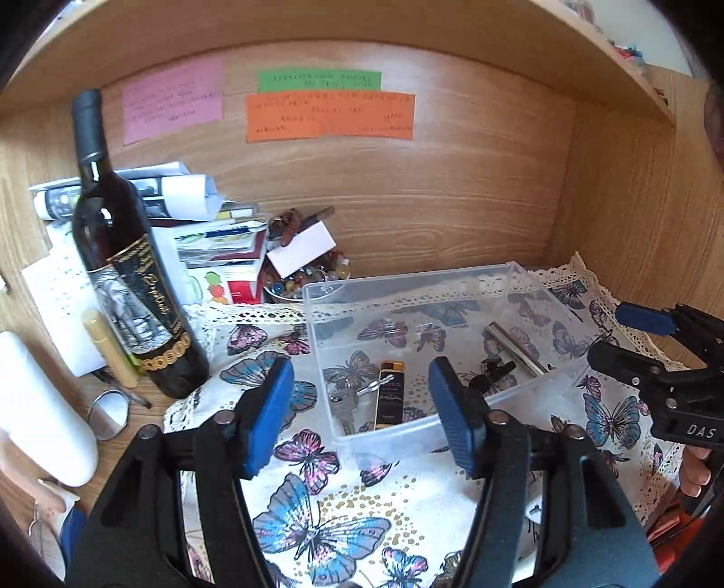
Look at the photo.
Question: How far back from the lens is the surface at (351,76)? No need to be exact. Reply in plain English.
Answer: From the look of it, the surface at (351,76) is 10 inches from the camera.

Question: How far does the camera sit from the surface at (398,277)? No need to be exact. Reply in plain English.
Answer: The estimated depth of the surface at (398,277) from the camera is 11 inches.

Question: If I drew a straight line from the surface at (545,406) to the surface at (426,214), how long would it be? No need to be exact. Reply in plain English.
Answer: Measured in 3D, the distance from the surface at (545,406) to the surface at (426,214) is 12 inches.

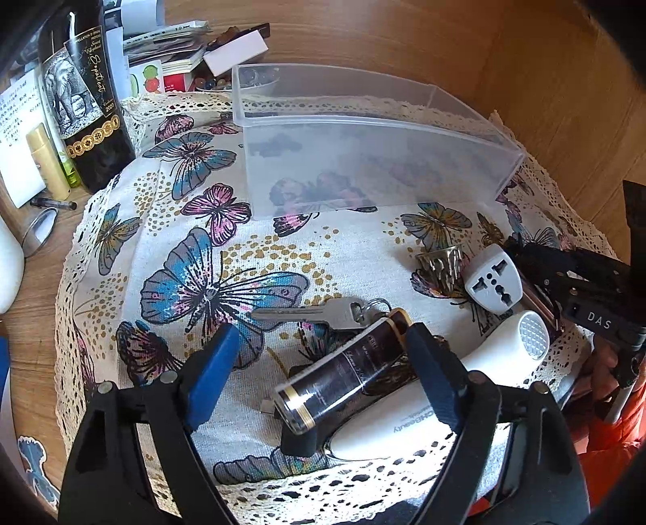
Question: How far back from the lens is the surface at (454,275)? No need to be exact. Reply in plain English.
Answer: From the look of it, the surface at (454,275) is 5 inches from the camera.

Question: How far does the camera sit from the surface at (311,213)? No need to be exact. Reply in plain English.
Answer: The estimated depth of the surface at (311,213) from the camera is 7 inches.

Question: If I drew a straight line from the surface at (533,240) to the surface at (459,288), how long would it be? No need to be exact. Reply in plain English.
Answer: Measured in 3D, the distance from the surface at (533,240) to the surface at (459,288) is 6 inches.

